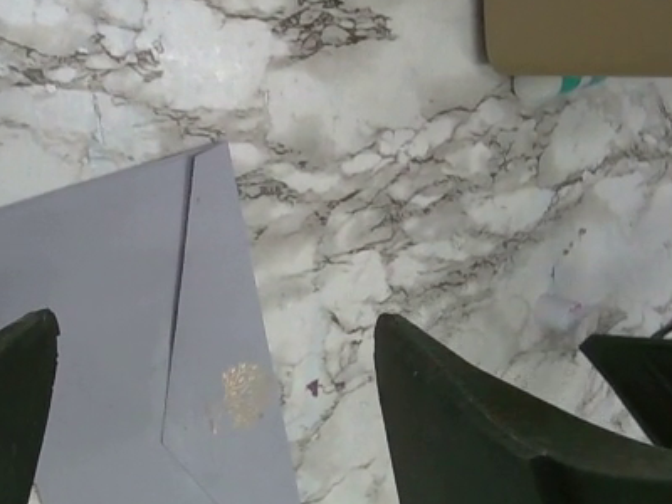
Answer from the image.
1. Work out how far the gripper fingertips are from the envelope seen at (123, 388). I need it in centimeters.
12.6cm
